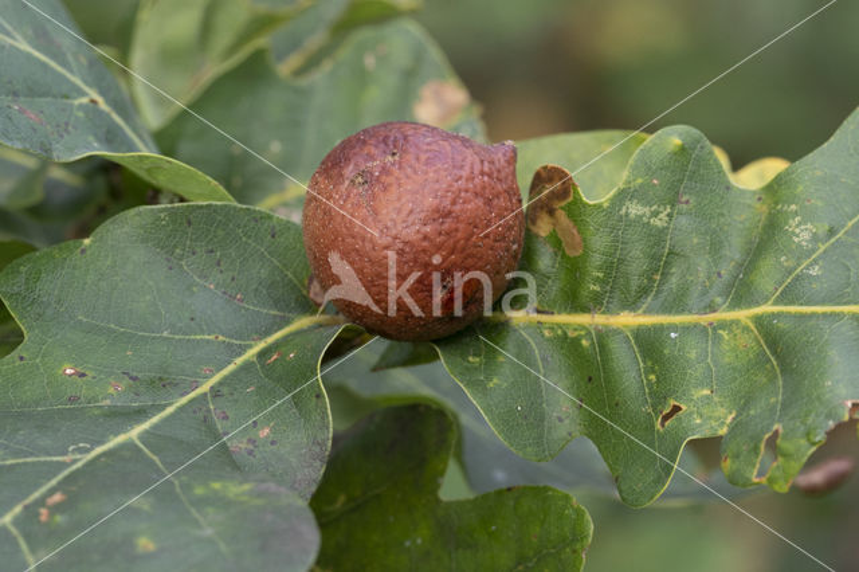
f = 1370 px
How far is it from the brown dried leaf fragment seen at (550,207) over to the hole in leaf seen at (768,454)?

35 mm

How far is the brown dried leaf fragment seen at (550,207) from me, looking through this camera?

149 mm

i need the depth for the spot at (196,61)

202 mm

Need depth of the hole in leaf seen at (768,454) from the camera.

140 mm

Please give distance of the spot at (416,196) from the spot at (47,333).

41 mm

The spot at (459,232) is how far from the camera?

139 mm

